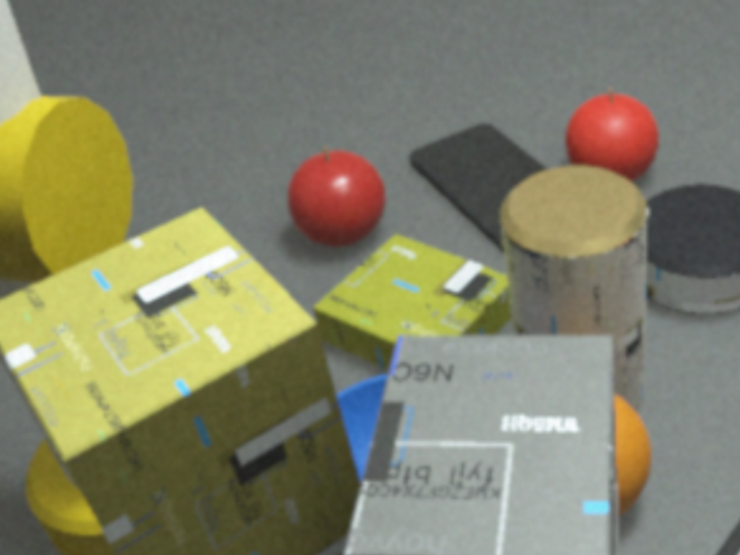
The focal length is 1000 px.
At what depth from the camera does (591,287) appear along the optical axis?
1.404 ft

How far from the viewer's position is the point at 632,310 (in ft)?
1.47

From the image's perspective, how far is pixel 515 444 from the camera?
9.40 inches

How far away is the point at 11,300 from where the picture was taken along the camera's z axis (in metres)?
0.30

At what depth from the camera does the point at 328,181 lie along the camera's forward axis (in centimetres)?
60.9

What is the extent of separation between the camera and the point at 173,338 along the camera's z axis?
0.892 ft
